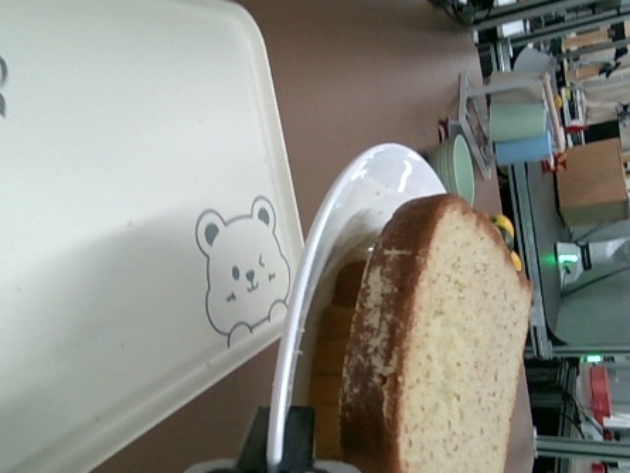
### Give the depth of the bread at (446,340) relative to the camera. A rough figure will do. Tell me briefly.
Somewhere near 18 centimeters.

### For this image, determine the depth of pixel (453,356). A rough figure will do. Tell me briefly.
19 centimeters from the camera.

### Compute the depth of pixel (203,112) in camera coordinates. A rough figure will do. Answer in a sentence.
I'd estimate 40 centimeters.

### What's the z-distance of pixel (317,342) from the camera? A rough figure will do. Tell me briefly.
18 centimeters.

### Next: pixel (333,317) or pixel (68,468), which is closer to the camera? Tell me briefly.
pixel (333,317)

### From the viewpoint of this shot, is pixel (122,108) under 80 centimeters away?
yep

